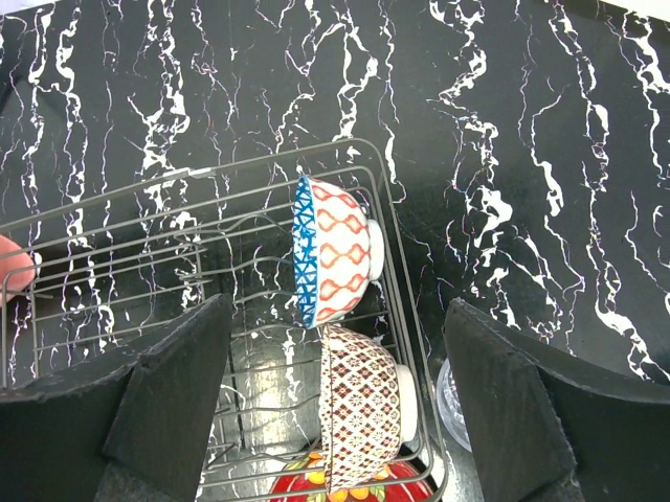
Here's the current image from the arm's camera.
**Question:** Suppose a robot must pull the dish rack @ <157, 251>, not push it, so it ends up further off-centre in the image. Which side of the dish rack @ <157, 251> should the gripper hold, left or right?
**Answer:** Left.

**Question:** Suppose the image is mirrored across its horizontal midline. Is the dish rack @ <157, 251> then right or left of centre?
**Answer:** Left.

